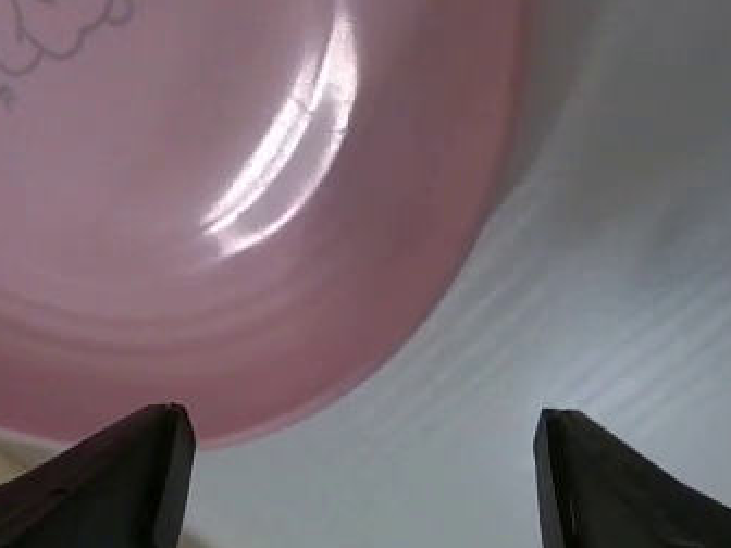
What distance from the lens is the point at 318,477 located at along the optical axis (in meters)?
0.212

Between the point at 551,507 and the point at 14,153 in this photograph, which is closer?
the point at 551,507

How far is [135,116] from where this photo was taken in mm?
179

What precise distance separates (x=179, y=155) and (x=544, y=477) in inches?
3.86

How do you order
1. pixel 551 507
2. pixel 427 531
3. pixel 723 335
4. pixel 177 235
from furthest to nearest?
pixel 427 531, pixel 177 235, pixel 723 335, pixel 551 507

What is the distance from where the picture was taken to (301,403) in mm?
181

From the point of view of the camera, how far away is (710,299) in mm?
164

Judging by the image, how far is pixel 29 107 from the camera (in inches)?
7.26

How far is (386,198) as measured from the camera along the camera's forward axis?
0.559 feet

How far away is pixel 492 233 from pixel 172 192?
2.70 inches

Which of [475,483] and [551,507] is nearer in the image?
[551,507]

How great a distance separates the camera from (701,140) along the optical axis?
15.1 centimetres

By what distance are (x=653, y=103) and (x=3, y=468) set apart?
19.5cm

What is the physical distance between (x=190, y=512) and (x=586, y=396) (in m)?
0.113

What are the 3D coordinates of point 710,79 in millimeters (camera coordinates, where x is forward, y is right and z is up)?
(146, 59, 33)

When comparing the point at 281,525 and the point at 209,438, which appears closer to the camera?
the point at 209,438

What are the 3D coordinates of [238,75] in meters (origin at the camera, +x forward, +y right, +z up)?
(0.169, -0.025, 0.038)

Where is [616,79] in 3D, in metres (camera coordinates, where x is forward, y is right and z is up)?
(0.150, 0.044, 0.034)

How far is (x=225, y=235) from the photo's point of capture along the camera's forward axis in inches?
7.34

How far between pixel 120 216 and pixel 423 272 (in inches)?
2.75

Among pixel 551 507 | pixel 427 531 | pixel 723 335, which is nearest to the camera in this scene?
pixel 551 507

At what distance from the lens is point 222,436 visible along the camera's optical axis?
0.189 m
